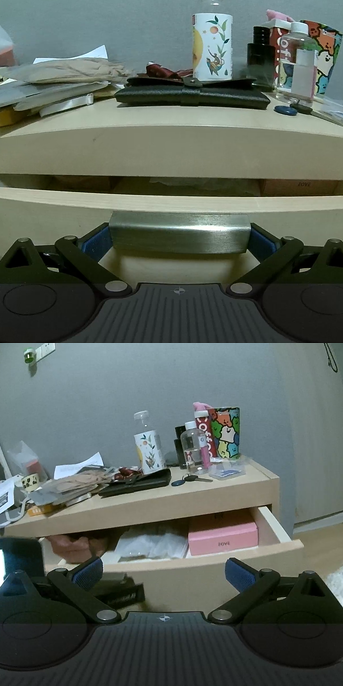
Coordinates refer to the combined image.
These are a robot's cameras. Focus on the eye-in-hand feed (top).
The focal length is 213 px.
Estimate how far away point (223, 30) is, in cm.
24.4
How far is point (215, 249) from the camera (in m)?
0.125
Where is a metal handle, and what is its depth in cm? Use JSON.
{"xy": [179, 232], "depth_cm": 12.1}
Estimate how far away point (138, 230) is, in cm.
12.2
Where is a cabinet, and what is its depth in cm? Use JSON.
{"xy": [176, 148], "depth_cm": 16.9}
